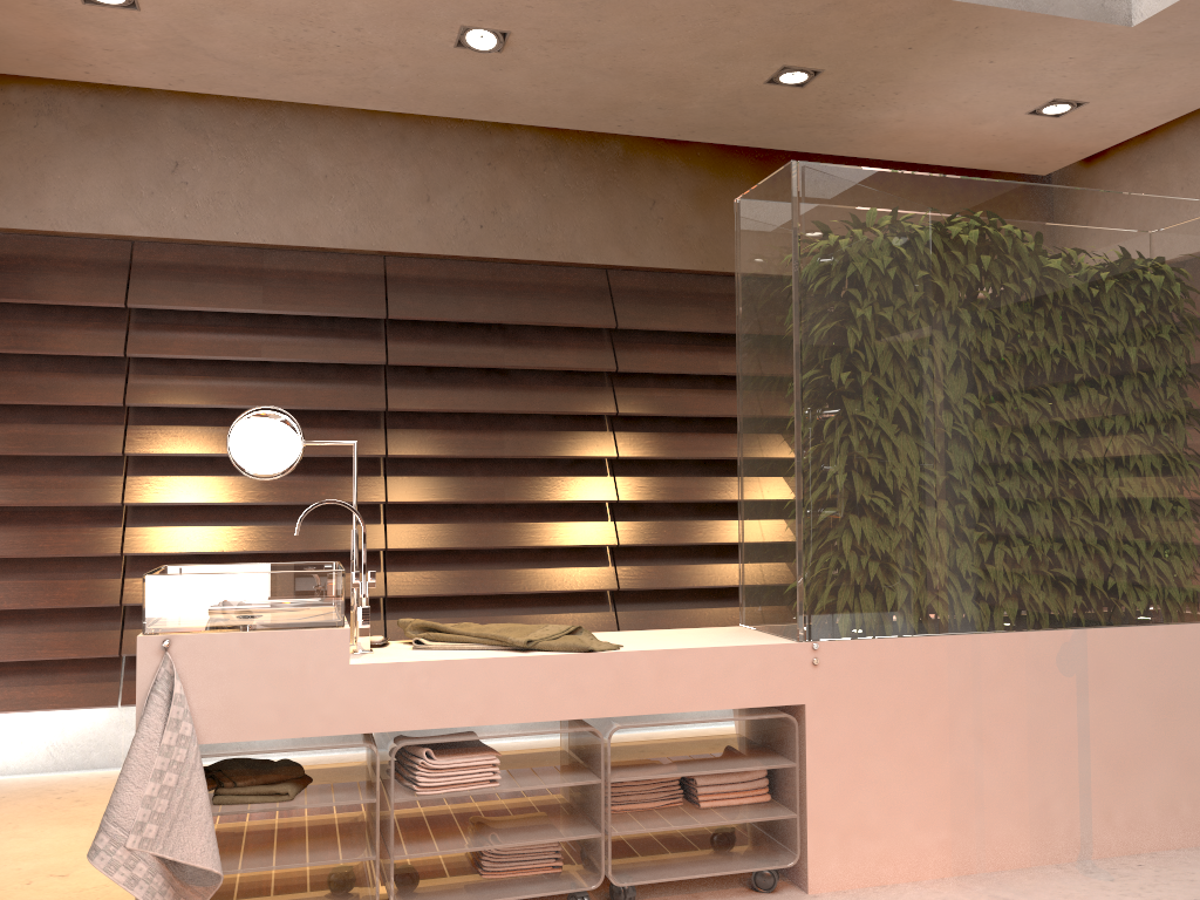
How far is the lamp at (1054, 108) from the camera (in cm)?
411.8
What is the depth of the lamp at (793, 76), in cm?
379.7
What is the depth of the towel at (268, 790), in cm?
231.4
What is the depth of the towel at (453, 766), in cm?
240.1
